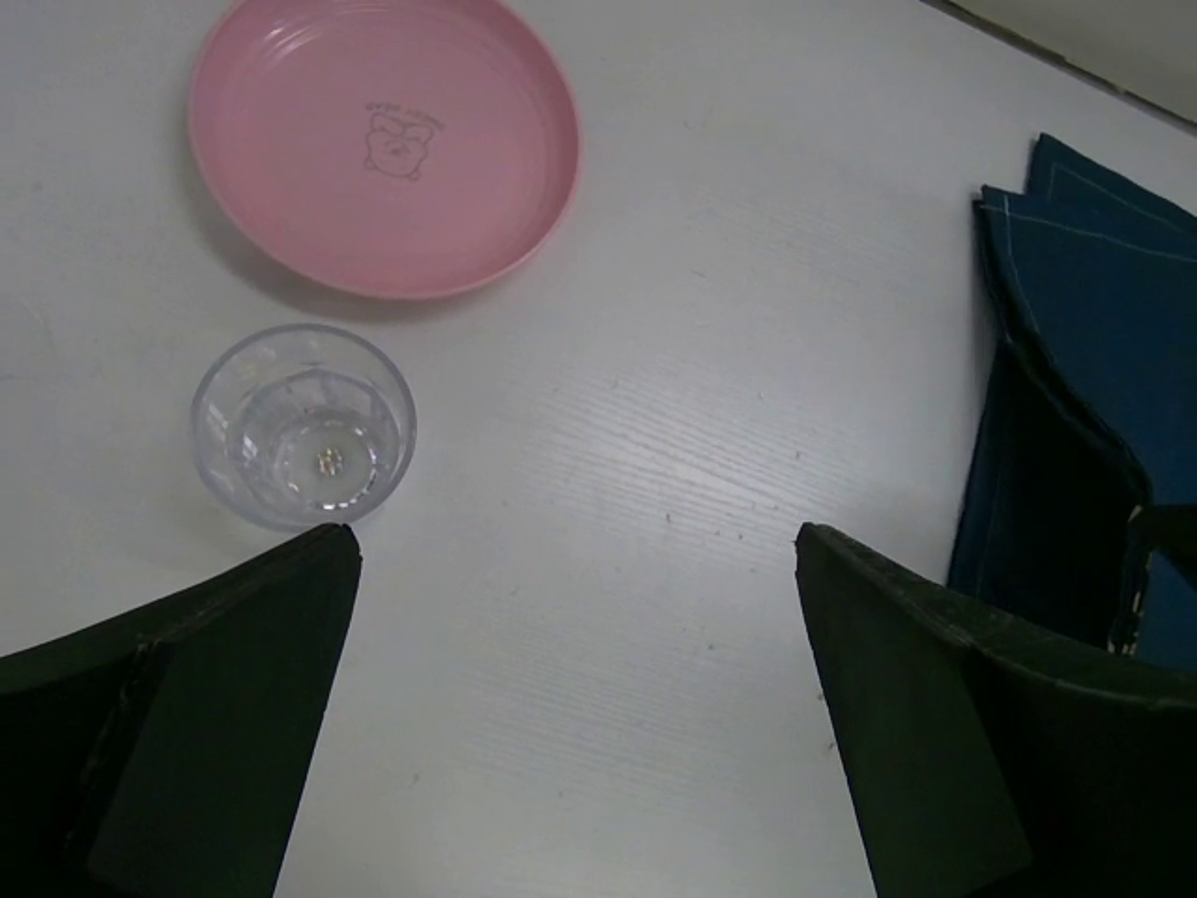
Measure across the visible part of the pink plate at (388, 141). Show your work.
Real size: about 19.9 cm
Opposite edges: (195, 149), (578, 149)
Size in the image = 578 - 195 = 383 px
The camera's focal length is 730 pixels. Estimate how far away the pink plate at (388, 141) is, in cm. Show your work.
Distance = focal length * real size / size in the image = 730 * 19.9 / 383 = 37.9 cm
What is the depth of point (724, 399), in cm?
42.3
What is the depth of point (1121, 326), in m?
0.504
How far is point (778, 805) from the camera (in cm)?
38.7
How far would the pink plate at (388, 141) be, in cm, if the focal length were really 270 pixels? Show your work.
Distance = focal length * real size / size in the image = 270 * 19.9 / 383 = 14.0 cm
